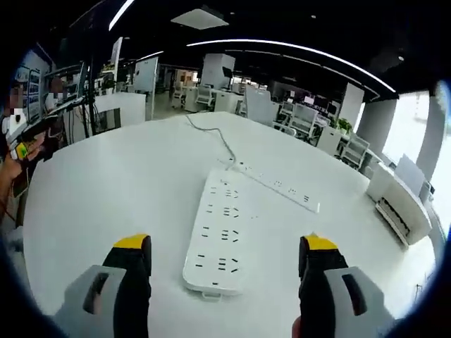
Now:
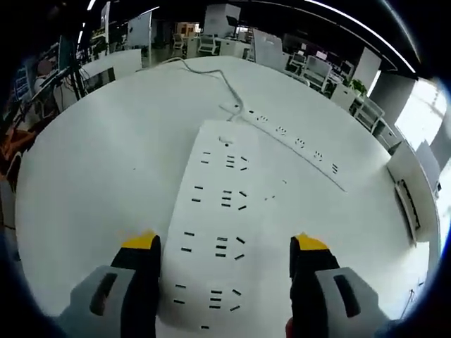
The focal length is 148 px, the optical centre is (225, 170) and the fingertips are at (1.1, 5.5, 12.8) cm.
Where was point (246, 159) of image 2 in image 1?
[237, 192]
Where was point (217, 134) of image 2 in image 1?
[219, 178]
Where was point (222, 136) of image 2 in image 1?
[222, 178]
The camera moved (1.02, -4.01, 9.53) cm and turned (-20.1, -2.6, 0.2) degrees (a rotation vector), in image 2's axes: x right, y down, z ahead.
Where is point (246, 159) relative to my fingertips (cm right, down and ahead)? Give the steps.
In image 1: (237, 192)
Lens distortion: small
With the camera's turn undone = (237, 192) rotated by (20.1, 2.6, -0.2) degrees = (244, 139)
Shift in y = 139 - 159 = -20 px
Pixels from centre = 139 - 170 = -31 px
Depth = (focal length * move down - pixels from centre * move ahead) / shift = (148 * (-4.01) - (-31) * 9.53) / (-20) = (-593.48 - (-295.43)) / (-20) = -298.05 / (-20) = 14.9 cm
Right of the camera = (x - centre x) * depth / focal length = (246 - 225) * 14.9 / 148 = 2.1 cm
Down from the camera = (y - centre y) * depth / focal length = (159 - 170) * 14.9 / 148 = -1.1 cm
Offset = (right, down, depth) - fingertips = (2.1, -1.1, 14.9) - (1.1, 5.5, 12.8) = (1.0, -6.6, 2.1) cm
Between the fingers? no
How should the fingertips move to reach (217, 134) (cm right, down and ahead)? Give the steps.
In image 1: (219, 178)
Lens distortion: small
With the camera's turn undone = (219, 178) rotated by (20.1, 2.6, -0.2) degrees = (226, 125)
Shift in x = 226 - 217 = 9 px, too small to triangulate
Estimated depth ~ 16.4 cm
Right of the camera = (x - centre x) * depth / focal length = (217 - 225) * 16.4 / 148 = -0.9 cm
Down from the camera = (y - centre y) * depth / focal length = (134 - 170) * 16.4 / 148 = -4.0 cm
Offset = (right, down, depth) - fingertips = (-0.9, -4.0, 16.4) - (1.1, 5.5, 12.8) = (-2.0, -9.5, 3.6) cm
Between the fingers? no
